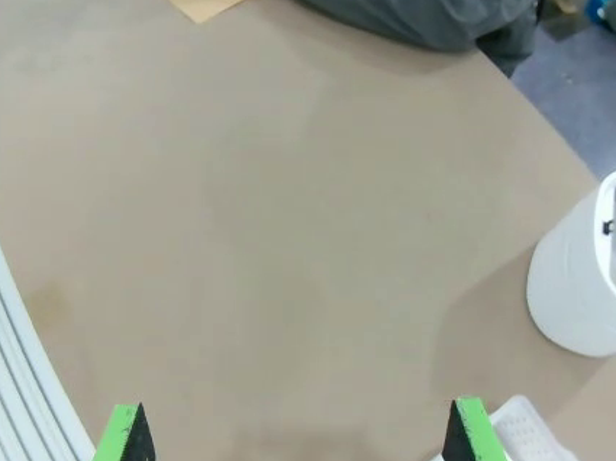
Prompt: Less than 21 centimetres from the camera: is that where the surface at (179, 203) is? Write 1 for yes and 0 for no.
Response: 0

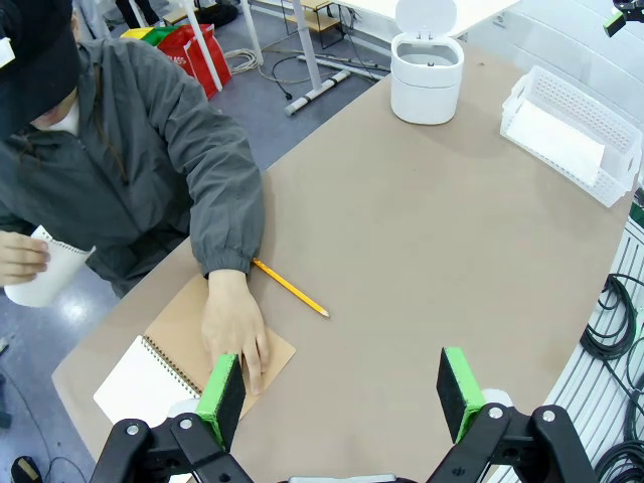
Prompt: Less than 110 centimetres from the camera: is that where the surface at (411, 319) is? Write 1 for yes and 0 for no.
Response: 1

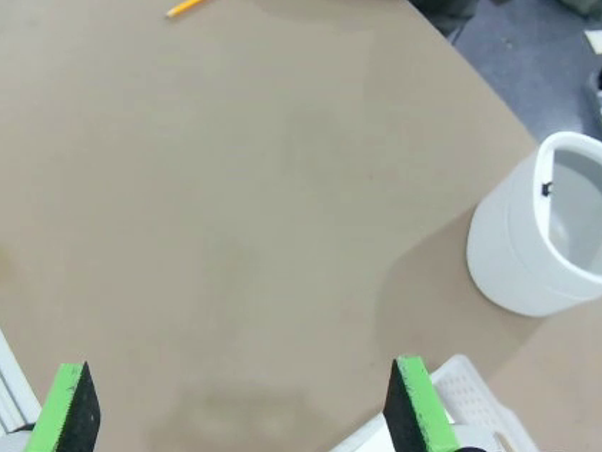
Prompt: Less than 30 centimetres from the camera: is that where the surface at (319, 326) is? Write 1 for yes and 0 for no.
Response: 0

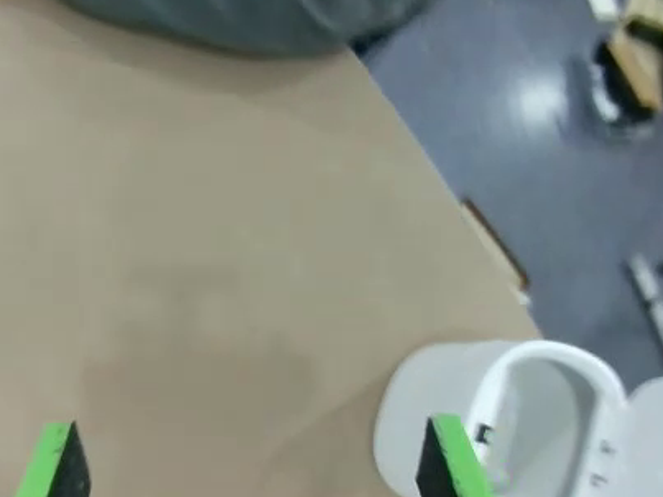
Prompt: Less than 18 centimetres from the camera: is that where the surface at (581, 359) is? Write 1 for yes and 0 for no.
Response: 0

